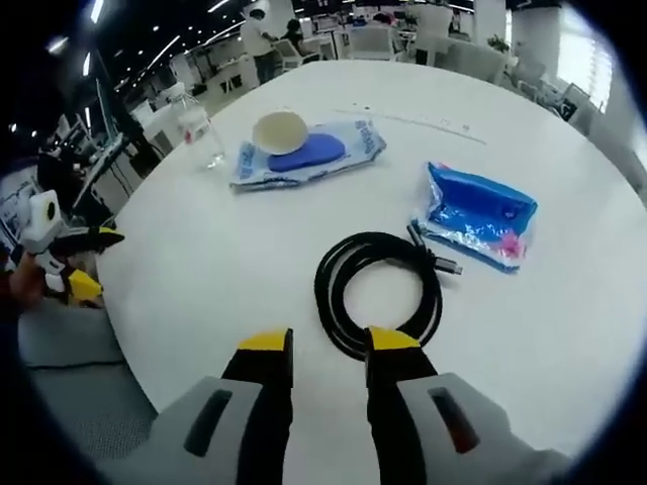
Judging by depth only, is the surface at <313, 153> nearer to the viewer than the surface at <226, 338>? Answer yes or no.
no
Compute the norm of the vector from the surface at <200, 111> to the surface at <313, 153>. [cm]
That's roughly 21.6 centimetres.
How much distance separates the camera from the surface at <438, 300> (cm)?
Roughly 15.7 centimetres.
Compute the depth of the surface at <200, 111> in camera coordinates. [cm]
I'd estimate 26.5 centimetres.
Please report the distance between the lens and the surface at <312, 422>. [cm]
About 12.4 centimetres.
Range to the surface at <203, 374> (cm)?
Roughly 15.5 centimetres from the viewpoint.
